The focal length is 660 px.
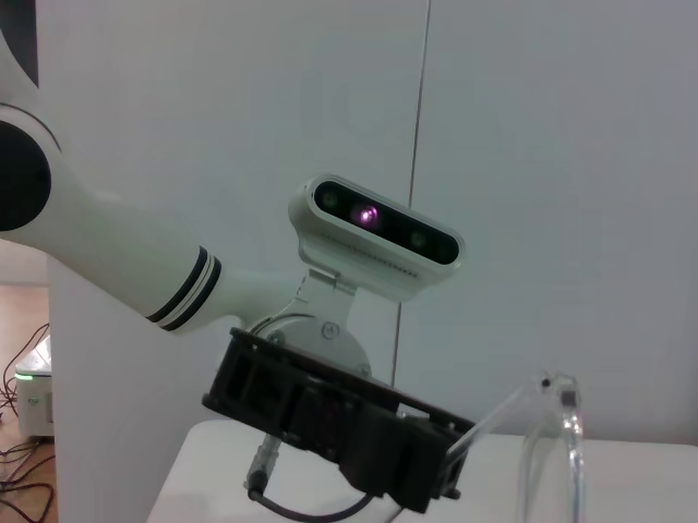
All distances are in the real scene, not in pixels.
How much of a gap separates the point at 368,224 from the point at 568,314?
485 mm

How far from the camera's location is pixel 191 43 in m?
0.67

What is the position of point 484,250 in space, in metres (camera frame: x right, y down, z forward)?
(0.141, -0.015, 0.726)

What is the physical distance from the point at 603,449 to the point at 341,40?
53.6cm

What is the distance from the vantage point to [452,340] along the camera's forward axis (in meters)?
0.76

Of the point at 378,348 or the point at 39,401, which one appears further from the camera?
the point at 39,401

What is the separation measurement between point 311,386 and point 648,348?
1.903ft

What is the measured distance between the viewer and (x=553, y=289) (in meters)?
0.74

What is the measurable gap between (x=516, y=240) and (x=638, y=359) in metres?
0.20

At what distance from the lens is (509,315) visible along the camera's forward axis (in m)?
0.75

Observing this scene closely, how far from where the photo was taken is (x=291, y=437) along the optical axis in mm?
300

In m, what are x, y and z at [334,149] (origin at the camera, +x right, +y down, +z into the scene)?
(-0.023, -0.120, 0.694)

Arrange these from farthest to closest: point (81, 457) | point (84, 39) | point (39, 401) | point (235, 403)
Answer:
point (39, 401) > point (81, 457) > point (84, 39) > point (235, 403)

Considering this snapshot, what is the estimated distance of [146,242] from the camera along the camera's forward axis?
361 millimetres

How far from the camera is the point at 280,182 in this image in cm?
70.5

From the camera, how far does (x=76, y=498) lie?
807 mm

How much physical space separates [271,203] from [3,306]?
146.0 centimetres

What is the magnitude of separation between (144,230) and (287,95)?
0.36 meters

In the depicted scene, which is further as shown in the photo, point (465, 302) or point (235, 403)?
point (465, 302)

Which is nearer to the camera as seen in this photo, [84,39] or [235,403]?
[235,403]

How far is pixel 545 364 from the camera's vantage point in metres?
0.77

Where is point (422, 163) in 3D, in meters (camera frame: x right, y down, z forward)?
(0.070, -0.105, 0.697)

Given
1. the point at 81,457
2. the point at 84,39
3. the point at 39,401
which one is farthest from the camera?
the point at 39,401
